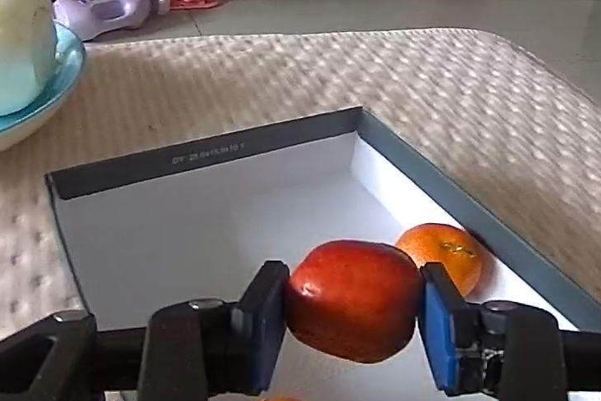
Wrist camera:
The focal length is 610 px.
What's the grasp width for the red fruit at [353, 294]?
Maybe 2.9 cm.

